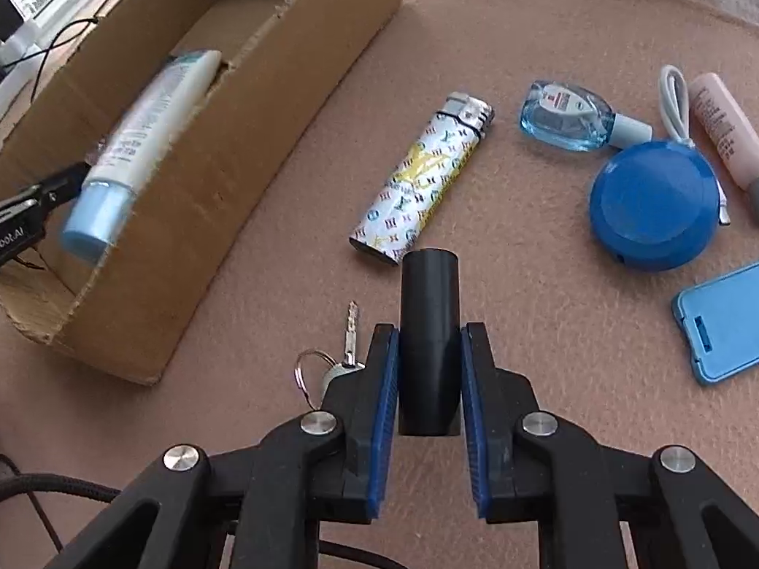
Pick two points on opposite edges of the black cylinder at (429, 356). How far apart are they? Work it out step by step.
Physical size ≈ 5.2 cm
Endpoints: (429, 248), (429, 436)
Apparent size = 436 - 248 = 188 px
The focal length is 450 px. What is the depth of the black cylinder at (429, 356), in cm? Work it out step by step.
Depth = focal length × physical size / apparent size = 450 × 5.2 / 188 = 12.4 cm
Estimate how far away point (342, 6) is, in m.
0.191
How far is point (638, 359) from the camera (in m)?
0.139
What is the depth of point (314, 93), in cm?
20.0
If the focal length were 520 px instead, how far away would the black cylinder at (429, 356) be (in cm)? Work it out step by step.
Depth = focal length × physical size / apparent size = 520 × 5.2 / 188 = 14.4 cm
